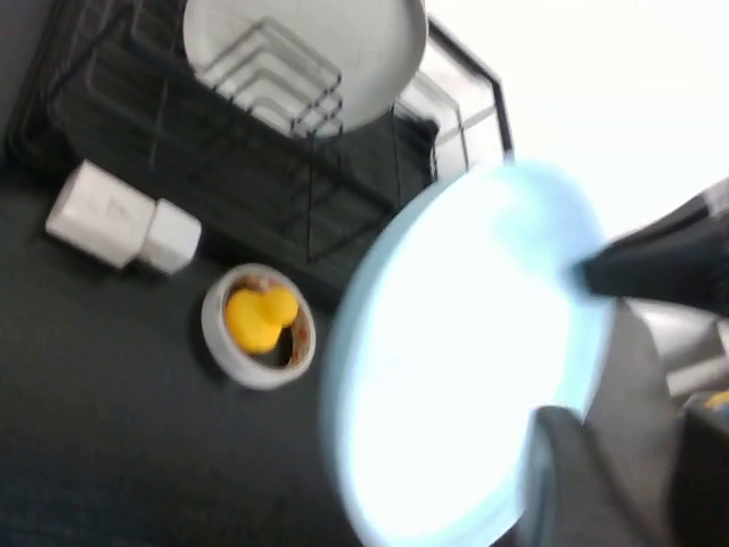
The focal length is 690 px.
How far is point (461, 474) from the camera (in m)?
0.339
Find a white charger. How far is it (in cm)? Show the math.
Pixel: (99, 215)
Endpoints: (107, 262), (142, 194)
Size in pixels = sqrt((142 - 107)^2 + (262 - 194)^2) = 76 px
Physical size: about 5.3 cm
Distance = focal length * physical size / size in pixels = 690 * 5.3 / 76 = 48.1 cm
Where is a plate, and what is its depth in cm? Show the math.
Pixel: (271, 56)
Endpoints: (194, 67), (417, 67)
Size in pixels = 417 - 194 = 223 px
Physical size: about 18.9 cm
Distance = focal length * physical size / size in pixels = 690 * 18.9 / 223 = 58.5 cm
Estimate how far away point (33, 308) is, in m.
0.412
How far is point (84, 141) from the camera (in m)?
0.460
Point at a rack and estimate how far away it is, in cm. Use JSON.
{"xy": [281, 194], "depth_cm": 60.7}
